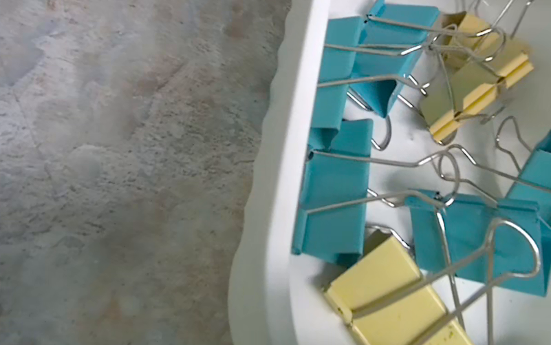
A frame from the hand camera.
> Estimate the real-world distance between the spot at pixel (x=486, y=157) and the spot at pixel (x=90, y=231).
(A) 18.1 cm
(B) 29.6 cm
(A) 18.1 cm
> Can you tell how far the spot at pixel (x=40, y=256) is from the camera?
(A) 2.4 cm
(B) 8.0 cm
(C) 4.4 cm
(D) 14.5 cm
(D) 14.5 cm
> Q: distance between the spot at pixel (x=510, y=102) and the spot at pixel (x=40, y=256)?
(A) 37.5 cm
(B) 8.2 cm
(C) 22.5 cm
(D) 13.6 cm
(C) 22.5 cm
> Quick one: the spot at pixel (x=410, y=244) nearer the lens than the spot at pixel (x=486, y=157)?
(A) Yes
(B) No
(A) Yes
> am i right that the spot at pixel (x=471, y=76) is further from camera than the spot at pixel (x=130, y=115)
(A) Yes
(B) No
(A) Yes
